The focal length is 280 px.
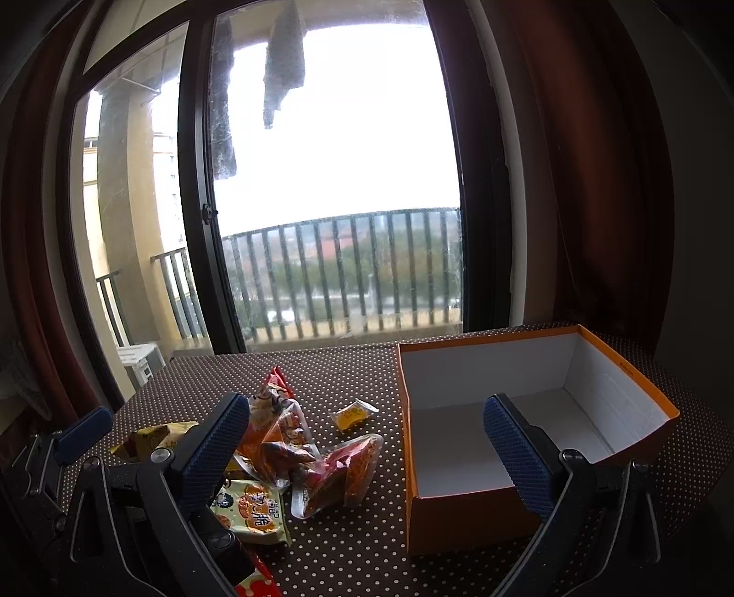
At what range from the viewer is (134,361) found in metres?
1.183

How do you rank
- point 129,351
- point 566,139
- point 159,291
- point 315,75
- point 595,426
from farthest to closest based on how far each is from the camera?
point 159,291 → point 129,351 → point 315,75 → point 566,139 → point 595,426

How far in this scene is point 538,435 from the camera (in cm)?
7.2

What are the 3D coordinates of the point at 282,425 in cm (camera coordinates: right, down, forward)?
(-9.9, 13.0, 31.3)

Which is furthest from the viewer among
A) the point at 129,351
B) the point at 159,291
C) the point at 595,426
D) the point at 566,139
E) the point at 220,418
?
the point at 159,291

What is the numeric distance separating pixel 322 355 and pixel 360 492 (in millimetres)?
373

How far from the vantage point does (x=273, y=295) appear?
0.767 meters

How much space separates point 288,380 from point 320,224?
0.398 m

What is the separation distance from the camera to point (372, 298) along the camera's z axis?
768 millimetres

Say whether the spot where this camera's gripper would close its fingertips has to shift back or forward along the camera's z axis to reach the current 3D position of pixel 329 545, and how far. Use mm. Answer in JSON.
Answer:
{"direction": "forward", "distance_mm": 78}

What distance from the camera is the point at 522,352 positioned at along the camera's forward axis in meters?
0.340

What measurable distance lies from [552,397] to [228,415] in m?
0.420

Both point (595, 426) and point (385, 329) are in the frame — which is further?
point (385, 329)

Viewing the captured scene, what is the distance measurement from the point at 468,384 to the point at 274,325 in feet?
1.975

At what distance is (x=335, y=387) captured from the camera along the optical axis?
478 millimetres

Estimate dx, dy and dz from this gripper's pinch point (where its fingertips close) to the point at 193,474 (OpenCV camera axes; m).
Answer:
(-0.051, 0.009, -0.066)

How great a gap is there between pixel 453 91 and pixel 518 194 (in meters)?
0.284

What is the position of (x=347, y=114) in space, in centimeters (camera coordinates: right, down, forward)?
(-4.6, -49.6, 57.1)

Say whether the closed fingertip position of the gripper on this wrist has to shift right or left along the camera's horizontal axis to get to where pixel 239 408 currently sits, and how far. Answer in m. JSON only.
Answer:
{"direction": "left", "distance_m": 0.050}

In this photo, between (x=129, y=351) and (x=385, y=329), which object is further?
(x=129, y=351)

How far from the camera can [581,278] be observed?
46.5cm

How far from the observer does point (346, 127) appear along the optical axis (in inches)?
23.12

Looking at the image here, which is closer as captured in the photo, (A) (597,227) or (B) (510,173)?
(A) (597,227)

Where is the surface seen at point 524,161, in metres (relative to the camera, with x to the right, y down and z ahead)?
(0.338, -0.330, 0.475)

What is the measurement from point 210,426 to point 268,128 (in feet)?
2.453

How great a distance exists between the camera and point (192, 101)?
0.495m

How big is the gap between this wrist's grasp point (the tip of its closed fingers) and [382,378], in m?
0.371
